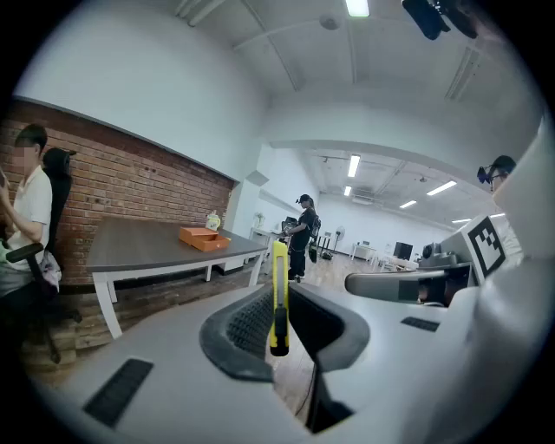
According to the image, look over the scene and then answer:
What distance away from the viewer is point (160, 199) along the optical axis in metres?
1.02

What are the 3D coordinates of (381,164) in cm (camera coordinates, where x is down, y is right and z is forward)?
(-161.7, 294.1, 295.2)

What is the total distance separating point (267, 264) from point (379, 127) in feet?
9.23

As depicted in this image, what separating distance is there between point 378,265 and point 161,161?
7.02 metres

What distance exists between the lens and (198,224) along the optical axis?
1482 millimetres

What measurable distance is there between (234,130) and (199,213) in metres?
1.15

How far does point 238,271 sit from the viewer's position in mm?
2067

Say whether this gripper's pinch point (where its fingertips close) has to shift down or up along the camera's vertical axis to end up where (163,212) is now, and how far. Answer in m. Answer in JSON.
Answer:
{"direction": "up", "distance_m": 0.139}

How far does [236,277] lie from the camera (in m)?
1.86

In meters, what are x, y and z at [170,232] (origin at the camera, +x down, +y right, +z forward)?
(0.084, -0.784, 0.794)

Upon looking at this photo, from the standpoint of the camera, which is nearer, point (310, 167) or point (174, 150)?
point (174, 150)

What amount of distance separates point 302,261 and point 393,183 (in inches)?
176.58

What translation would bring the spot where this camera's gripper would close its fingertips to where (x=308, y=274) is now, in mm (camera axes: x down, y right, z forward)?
(1129, 663, 2632)

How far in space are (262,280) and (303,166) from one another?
3.41m

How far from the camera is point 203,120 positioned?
1045 millimetres

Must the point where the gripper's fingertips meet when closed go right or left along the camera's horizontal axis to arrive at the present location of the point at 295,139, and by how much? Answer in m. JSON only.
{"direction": "right", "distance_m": 0.228}

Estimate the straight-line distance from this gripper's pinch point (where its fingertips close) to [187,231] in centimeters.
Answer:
83.5

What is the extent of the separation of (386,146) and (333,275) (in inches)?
114.03

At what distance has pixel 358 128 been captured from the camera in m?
1.26

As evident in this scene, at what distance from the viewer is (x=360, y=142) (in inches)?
49.79

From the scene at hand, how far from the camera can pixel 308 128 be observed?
1541mm

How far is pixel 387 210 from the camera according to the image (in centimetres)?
501.4

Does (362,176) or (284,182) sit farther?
(362,176)

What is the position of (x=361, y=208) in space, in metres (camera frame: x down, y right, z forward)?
(-0.593, 3.854, 5.454)

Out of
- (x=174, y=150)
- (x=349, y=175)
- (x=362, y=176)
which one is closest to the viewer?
(x=174, y=150)

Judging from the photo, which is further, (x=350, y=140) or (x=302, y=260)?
(x=302, y=260)

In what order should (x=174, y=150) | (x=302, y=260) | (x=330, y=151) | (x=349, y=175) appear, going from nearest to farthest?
(x=174, y=150), (x=302, y=260), (x=330, y=151), (x=349, y=175)
